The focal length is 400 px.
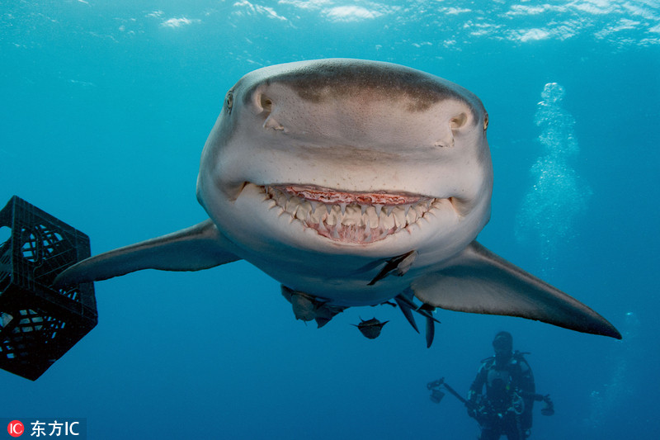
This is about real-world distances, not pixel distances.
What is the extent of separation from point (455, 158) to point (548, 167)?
1767 inches

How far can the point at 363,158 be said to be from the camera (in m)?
1.43

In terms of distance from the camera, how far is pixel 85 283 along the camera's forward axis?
397cm

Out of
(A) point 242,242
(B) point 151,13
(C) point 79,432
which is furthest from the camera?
(B) point 151,13

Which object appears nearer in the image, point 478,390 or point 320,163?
point 320,163

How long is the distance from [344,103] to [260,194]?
718 mm

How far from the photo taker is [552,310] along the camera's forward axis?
311cm

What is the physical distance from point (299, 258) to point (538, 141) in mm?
39881

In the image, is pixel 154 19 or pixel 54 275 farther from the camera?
pixel 154 19

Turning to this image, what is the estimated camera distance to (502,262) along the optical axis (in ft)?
10.1

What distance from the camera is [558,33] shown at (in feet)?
79.5

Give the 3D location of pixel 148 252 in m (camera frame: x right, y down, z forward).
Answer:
(-1.55, 0.28, 3.40)

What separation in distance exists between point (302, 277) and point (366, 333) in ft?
6.23

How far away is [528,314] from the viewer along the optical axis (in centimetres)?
329

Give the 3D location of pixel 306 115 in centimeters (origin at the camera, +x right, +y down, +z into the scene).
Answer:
(-8, -34, 130)

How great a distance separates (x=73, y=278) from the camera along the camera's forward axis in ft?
11.2

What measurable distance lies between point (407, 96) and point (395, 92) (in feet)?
0.14

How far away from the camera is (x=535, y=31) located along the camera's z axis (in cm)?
2414

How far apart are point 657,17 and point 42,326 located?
29.9m

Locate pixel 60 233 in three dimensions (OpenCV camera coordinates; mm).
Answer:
(-2891, 142, 4250)

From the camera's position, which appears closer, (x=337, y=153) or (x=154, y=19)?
(x=337, y=153)

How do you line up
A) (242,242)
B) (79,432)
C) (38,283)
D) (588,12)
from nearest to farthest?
(242,242) < (38,283) < (79,432) < (588,12)

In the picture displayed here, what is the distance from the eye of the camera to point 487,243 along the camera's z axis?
56.3m
